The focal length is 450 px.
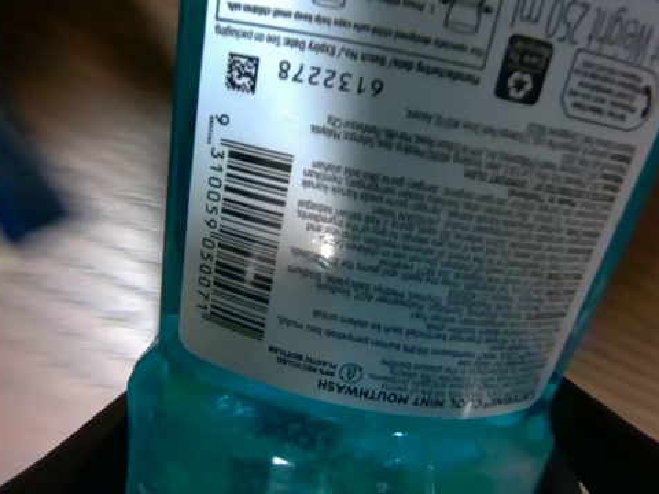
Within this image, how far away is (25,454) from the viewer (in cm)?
10.9

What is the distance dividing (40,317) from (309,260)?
0.077 metres

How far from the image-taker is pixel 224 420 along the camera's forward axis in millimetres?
61

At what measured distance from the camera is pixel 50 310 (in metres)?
0.096

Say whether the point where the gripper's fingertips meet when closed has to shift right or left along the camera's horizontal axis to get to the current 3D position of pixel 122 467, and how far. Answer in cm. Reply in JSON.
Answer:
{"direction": "left", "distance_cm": 3.4}

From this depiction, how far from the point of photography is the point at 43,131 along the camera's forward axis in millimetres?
83

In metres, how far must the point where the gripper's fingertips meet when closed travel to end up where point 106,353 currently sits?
0.051

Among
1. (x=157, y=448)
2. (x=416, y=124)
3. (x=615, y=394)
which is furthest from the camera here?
(x=615, y=394)

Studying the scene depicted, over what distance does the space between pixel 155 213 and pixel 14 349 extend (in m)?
0.047

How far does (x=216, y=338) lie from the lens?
0.193ft

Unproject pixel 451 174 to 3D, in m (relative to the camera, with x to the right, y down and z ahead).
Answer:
(0.013, -0.008, 0.048)

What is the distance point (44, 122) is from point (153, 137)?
2.0 cm

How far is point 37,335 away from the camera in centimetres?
9.8

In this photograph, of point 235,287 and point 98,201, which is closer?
point 235,287

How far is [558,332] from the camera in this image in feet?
0.201

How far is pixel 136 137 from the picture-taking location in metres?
0.084

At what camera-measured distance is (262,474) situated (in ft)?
0.201

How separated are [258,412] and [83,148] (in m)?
0.061

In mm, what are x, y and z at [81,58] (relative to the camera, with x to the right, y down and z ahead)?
(-44, -34, 79)

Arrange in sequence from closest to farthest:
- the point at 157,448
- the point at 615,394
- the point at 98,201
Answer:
the point at 157,448 < the point at 98,201 < the point at 615,394

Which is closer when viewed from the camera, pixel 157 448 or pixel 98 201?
pixel 157 448

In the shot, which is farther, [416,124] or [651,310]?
[651,310]

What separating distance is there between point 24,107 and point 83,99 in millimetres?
11

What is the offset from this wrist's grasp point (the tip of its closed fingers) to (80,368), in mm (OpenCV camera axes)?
(-57, -6, 7)

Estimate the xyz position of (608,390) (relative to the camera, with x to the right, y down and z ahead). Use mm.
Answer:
(71, 36, 112)

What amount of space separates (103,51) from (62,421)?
0.280 feet
